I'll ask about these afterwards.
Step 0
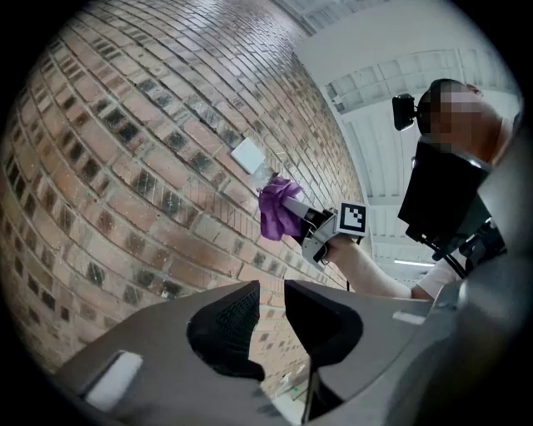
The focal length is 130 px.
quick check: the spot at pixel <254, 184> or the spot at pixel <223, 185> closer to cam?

the spot at pixel <223, 185>

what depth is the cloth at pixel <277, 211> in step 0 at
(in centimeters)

29.0 cm

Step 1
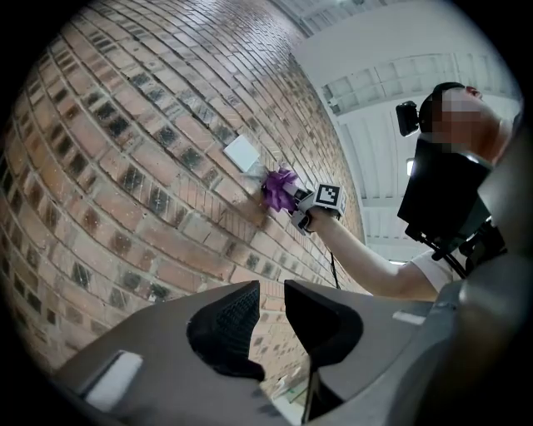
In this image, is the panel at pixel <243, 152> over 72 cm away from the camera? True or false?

false

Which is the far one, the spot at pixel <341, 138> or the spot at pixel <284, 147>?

the spot at pixel <341, 138>

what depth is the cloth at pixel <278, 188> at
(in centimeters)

40.5 cm

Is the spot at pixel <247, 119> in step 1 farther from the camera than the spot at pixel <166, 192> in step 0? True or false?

true

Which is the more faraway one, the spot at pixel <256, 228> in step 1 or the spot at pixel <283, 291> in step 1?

the spot at pixel <283, 291> in step 1

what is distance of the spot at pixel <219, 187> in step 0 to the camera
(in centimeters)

32.0 cm

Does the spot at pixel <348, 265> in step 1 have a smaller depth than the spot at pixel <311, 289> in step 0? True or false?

false

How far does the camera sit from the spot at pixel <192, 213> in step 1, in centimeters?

26.9 cm

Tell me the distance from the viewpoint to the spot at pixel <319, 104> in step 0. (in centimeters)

73.0 cm

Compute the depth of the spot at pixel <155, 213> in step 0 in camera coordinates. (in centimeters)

22.5 cm

